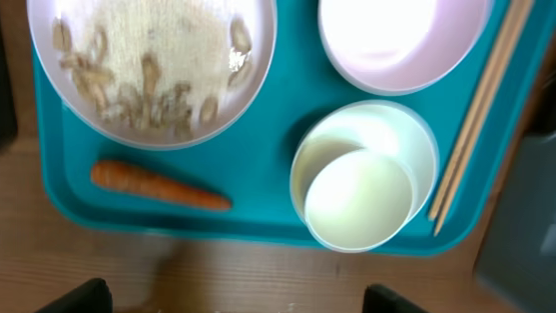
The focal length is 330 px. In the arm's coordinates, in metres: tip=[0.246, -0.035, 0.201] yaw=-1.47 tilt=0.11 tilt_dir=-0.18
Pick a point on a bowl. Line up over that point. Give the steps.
Bowl: at (397, 43)
Spot straight below the gripper: (230, 136)
Gap right in the image ≈ 0.139 m
Gap up in the image ≈ 0.080 m
Image right, in the arm's axes = (cos(yaw), sin(yaw)) = (cos(-1.47), sin(-1.47)) = (0.101, -0.995)
Image up, in the arm's axes = (-sin(yaw), cos(yaw)) = (0.995, 0.101)
Move = gap right × image right + gap up × image up = 0.139 × (0.101, -0.995) + 0.080 × (0.995, 0.101) = (0.094, -0.130) m
Goal = tip + move = (0.246, -0.035) + (0.094, -0.130) = (0.340, -0.165) m
Length of the move = √(0.094² + (-0.130)²) = 0.160 m
Lined up to begin with (within 0.02 m)? 0.160 ≥ 0.02, so no
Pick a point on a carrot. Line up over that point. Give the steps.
Carrot: at (120, 176)
Spot straight below the gripper: (230, 136)
Gap right in the image ≈ -0.093 m
Gap up in the image ≈ -0.028 m
Image right, in the arm's axes = (cos(yaw), sin(yaw)) = (cos(-1.47), sin(-1.47)) = (0.101, -0.995)
Image up, in the arm's axes = (-sin(yaw), cos(yaw)) = (0.995, 0.101)
Move = gap right × image right + gap up × image up = -0.093 × (0.101, -0.995) + (-0.028) × (0.995, 0.101) = (-0.037, 0.090) m
Goal = tip + move = (0.246, -0.035) + (-0.037, 0.090) = (0.209, 0.055) m
Length of the move = √((-0.037)² + 0.090²) = 0.097 m
Lined up to begin with (within 0.02 m)? 0.097 ≥ 0.02, so no
